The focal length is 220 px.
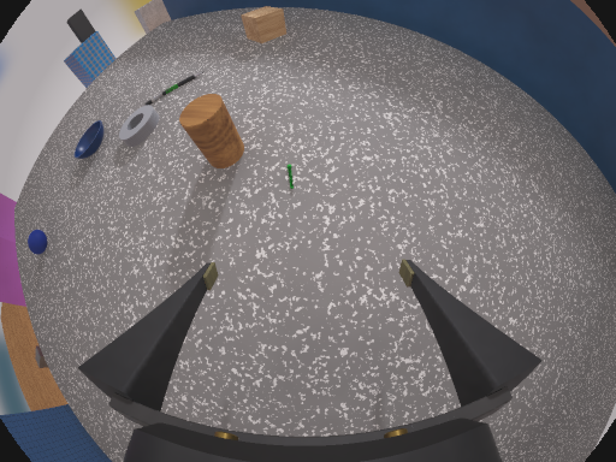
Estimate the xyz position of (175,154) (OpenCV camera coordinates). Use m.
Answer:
(-0.154, -0.089, 0.218)

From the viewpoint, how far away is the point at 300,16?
1.068 feet

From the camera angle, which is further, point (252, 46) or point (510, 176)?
point (252, 46)

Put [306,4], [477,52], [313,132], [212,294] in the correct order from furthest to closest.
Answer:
[306,4] > [477,52] > [313,132] > [212,294]

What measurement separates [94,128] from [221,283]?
1.324ft

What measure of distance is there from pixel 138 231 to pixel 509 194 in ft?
1.343

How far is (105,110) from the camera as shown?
292 mm

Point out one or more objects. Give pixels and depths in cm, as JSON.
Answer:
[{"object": "cylinder", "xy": [213, 130], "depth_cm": 15.6}, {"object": "pen", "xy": [172, 88], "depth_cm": 26.0}, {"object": "bowl", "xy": [88, 140], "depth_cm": 24.8}, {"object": "cube", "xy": [264, 24], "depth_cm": 25.4}]

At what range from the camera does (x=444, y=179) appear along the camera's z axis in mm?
187

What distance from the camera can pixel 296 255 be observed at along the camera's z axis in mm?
175

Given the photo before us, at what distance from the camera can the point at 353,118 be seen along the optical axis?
21.4cm

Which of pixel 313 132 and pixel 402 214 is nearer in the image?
pixel 402 214

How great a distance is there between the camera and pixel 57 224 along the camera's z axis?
213 mm

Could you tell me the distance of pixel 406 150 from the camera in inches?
7.80

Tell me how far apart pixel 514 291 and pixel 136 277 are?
37.7 centimetres

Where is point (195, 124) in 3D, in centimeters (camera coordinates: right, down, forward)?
(-8.6, -8.2, 14.4)

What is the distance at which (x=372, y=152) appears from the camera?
7.85 inches

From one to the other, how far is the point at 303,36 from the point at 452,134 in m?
0.296
